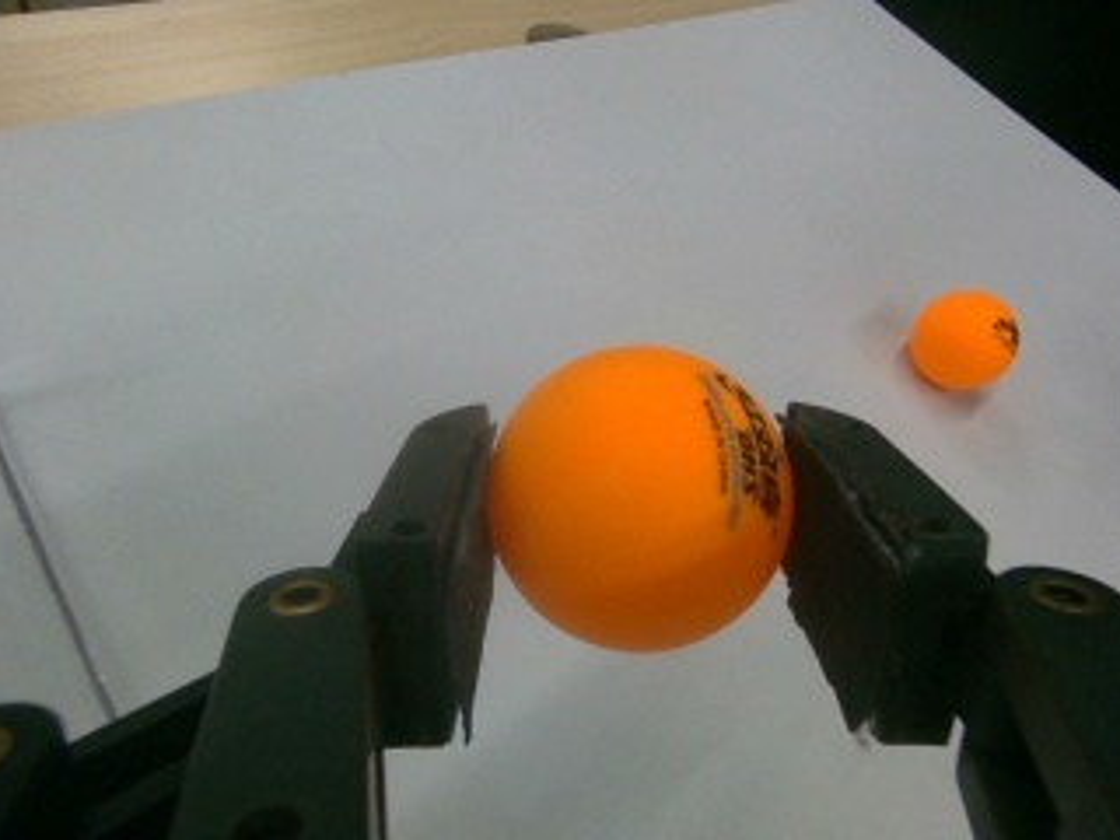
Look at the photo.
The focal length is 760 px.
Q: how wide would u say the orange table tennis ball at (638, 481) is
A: Approx. 33mm
